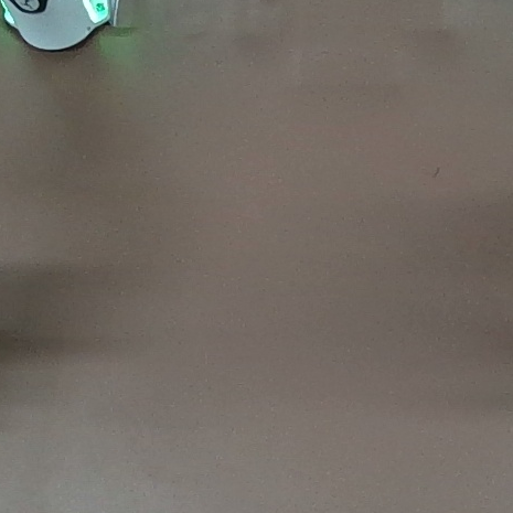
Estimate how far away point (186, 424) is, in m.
1.060
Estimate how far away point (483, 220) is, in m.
1.163
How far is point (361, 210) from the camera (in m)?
1.171
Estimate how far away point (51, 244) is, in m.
1.169
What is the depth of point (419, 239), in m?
1.153
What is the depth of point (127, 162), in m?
1.217
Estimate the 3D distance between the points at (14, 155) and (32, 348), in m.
0.345
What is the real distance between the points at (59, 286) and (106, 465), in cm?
29.2
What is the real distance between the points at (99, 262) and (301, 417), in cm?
40.9
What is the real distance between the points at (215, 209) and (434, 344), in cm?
41.4
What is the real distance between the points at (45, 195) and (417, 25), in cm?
70.0
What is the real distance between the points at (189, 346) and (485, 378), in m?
0.447
